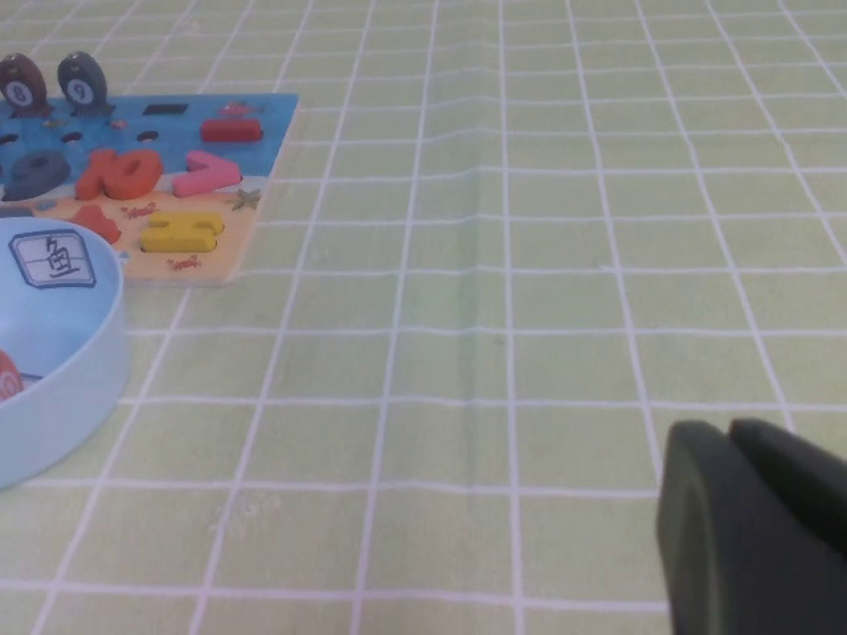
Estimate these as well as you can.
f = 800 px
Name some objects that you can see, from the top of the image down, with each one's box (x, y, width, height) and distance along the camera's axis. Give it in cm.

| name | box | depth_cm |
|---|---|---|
| black oval toy | [57, 52, 52, 62] | 46.9 |
| colorful puzzle board | [0, 94, 298, 192] | 46.9 |
| red object | [200, 119, 63, 24] | 44.9 |
| red object | [75, 149, 89, 51] | 41.5 |
| dark blue puzzle piece | [3, 149, 67, 52] | 42.6 |
| pink puzzle piece | [173, 151, 69, 46] | 41.6 |
| red object | [70, 204, 52, 41] | 39.1 |
| yellow puzzle piece | [140, 212, 84, 41] | 37.5 |
| light blue round container | [0, 217, 130, 270] | 34.0 |

